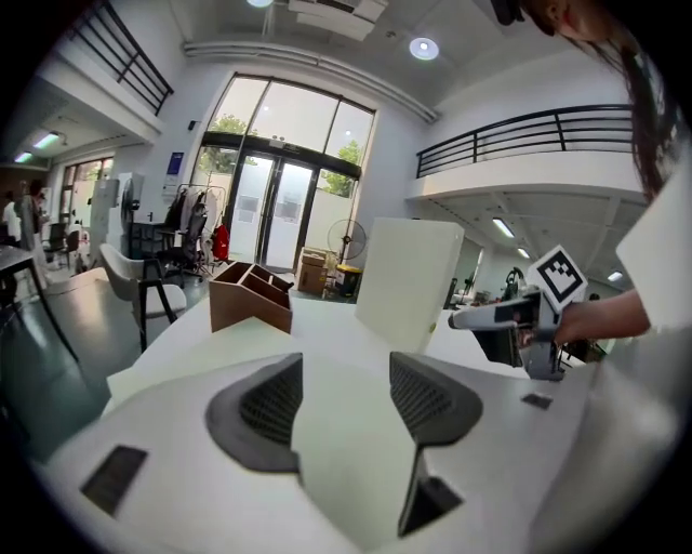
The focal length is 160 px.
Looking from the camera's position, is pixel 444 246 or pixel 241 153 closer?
pixel 444 246

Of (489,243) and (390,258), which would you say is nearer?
(390,258)

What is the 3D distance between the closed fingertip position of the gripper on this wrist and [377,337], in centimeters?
34.8

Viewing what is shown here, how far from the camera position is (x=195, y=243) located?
169.9cm

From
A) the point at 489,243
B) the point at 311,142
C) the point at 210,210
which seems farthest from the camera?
the point at 489,243

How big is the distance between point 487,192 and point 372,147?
2501mm

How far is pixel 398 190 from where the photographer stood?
3449 mm

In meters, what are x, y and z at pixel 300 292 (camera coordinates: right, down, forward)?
(-0.769, 0.312, 2.655)

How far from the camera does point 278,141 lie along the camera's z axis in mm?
2559

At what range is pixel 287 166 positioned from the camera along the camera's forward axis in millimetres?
2834

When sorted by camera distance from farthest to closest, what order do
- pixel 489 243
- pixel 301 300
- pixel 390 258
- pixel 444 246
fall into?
1. pixel 489 243
2. pixel 301 300
3. pixel 390 258
4. pixel 444 246

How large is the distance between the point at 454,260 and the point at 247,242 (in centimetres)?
351.2

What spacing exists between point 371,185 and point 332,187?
84.7 cm

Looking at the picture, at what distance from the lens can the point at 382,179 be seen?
3.286 meters

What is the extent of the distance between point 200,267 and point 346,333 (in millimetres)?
2981

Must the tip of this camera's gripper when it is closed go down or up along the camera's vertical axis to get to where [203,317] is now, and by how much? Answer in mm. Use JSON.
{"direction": "down", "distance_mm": 46}

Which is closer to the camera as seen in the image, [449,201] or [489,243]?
[449,201]

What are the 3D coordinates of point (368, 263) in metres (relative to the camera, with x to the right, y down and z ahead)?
(0.067, -0.032, 0.488)

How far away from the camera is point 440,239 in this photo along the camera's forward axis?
0.306 metres

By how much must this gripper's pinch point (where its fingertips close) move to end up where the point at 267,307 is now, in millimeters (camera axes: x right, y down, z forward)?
(-154, 10, 173)

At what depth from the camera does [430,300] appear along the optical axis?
32.2 cm

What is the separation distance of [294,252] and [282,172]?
167.5cm

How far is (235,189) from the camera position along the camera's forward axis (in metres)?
2.591

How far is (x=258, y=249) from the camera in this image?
3.058 metres

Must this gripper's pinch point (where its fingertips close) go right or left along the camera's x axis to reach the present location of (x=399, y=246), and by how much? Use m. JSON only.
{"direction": "right", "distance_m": 0.125}

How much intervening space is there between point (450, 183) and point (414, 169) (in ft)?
4.627

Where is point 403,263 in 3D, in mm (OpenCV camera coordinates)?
(140, -26, 381)
